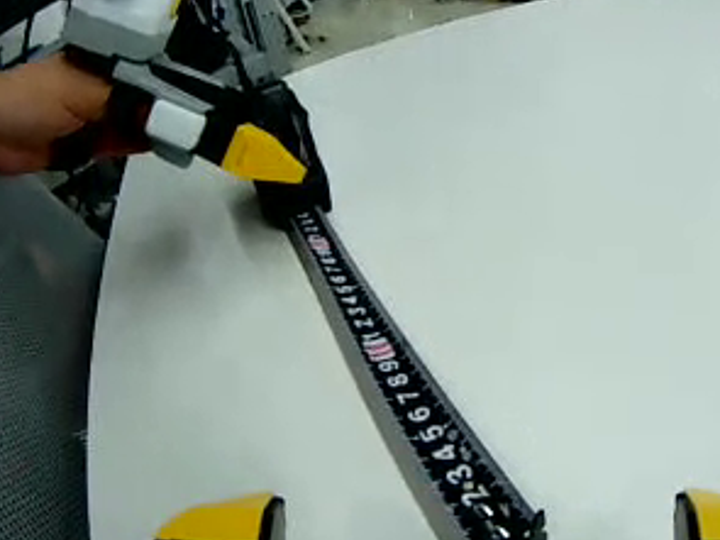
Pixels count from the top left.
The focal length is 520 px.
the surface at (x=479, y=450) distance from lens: 160 millimetres
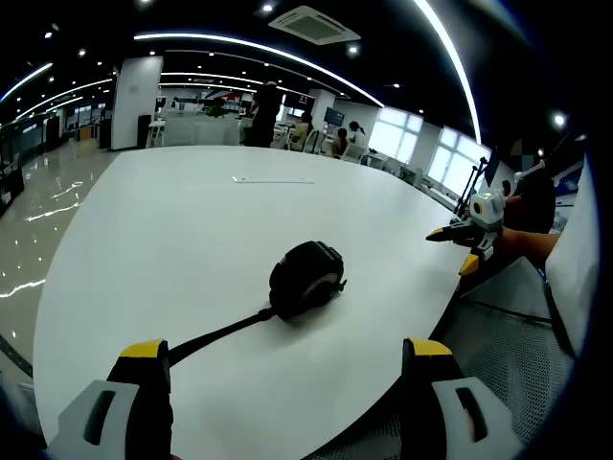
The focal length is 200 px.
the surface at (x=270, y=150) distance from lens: 1088 millimetres
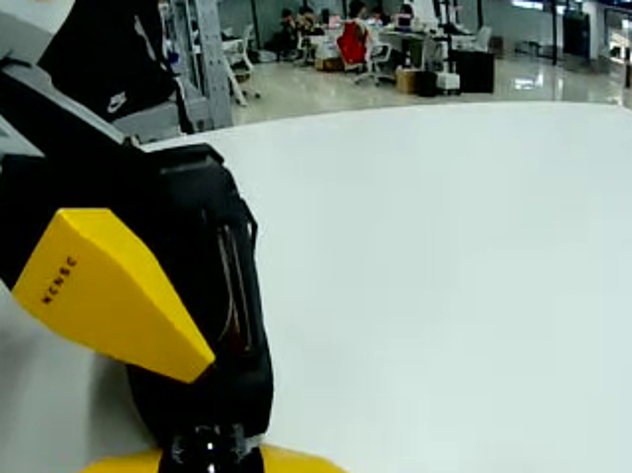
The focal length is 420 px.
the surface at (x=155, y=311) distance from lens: 88 millimetres
